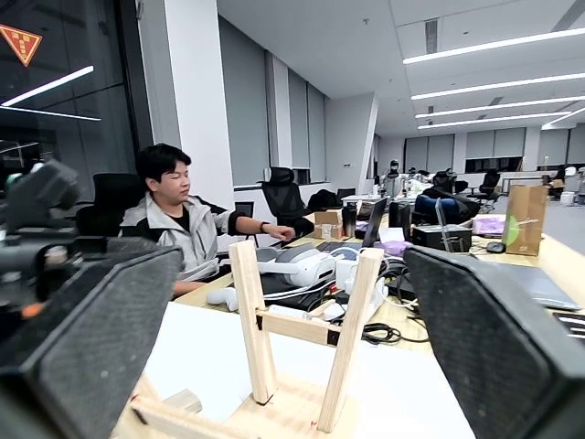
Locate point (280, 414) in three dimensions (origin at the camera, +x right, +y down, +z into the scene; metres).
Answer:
(-0.016, 0.238, 0.370)

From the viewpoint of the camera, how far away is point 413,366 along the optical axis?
0.458m

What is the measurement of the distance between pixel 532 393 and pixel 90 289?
88mm

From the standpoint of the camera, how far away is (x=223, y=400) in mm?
403

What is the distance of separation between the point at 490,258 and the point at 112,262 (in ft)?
4.175

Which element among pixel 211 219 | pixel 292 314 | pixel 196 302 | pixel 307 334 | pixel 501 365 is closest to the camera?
pixel 501 365

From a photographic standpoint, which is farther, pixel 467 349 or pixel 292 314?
pixel 292 314

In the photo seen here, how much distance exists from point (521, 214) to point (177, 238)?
4.406 feet

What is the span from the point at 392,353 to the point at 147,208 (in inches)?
38.43

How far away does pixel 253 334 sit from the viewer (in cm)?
34.8

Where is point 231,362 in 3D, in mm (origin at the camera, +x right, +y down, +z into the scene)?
(-106, 222, 489)

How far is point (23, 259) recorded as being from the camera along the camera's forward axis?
0.175 m

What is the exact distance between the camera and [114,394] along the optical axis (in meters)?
0.064

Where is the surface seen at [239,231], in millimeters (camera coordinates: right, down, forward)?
(-242, -19, 1286)

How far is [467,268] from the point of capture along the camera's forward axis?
68mm

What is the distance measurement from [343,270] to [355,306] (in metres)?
0.439

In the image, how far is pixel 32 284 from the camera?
7.01 inches

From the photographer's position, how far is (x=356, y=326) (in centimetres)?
28.7

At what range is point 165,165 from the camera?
1004 millimetres

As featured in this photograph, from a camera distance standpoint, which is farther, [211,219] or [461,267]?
[211,219]

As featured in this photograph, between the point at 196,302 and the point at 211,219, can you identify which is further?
the point at 211,219

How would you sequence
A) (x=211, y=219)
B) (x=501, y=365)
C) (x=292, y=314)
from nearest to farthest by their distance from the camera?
(x=501, y=365)
(x=292, y=314)
(x=211, y=219)

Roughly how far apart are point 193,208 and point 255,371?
0.948 meters
